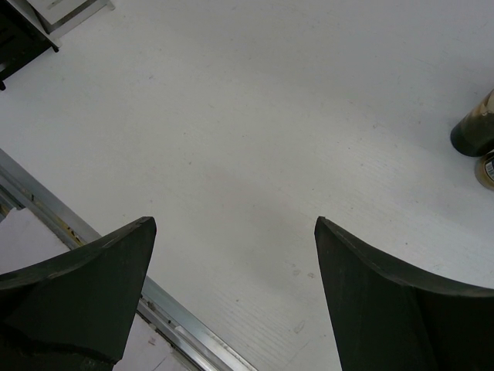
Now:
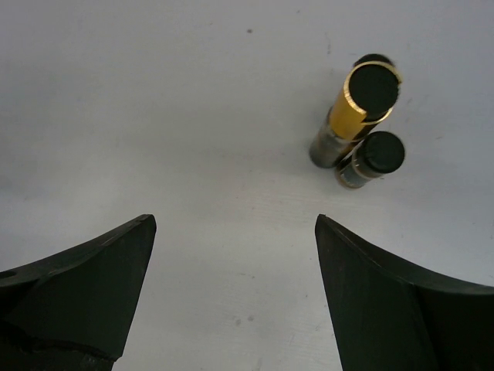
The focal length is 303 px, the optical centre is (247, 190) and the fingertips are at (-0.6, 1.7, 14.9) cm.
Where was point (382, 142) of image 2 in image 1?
out of view
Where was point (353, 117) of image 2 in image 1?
out of view
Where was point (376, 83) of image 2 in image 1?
out of view
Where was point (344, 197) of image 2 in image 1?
[476, 194]
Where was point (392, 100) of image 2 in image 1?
out of view
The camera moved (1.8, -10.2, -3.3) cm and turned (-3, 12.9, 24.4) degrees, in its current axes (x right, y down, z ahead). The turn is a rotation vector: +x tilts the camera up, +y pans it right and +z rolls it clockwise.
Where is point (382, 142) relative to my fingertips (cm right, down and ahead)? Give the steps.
In image 1: out of view, so can't triangulate
Depth by eye ~ 27.9 cm
Right of the camera = (x - centre x) * depth / focal length = (382 - 247) * 27.9 / 303 = 12.4 cm
Down from the camera = (y - centre y) * depth / focal length = (142 - 190) * 27.9 / 303 = -4.4 cm
From the fingertips = (right, down, depth) - fingertips = (12.4, -4.4, 27.9) - (-0.6, 1.7, 14.9) = (13.0, -6.1, 13.0) cm
Between the fingers? no
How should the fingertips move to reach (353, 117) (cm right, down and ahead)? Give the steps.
In image 1: out of view, so can't triangulate
Depth by eye ~ 22.9 cm
Right of the camera = (x - centre x) * depth / focal length = (353 - 247) * 22.9 / 303 = 8.0 cm
Down from the camera = (y - centre y) * depth / focal length = (117 - 190) * 22.9 / 303 = -5.5 cm
From the fingertips = (right, down, depth) - fingertips = (8.0, -5.5, 22.9) - (-0.6, 1.7, 14.9) = (8.6, -7.2, 8.0) cm
Between the fingers? no
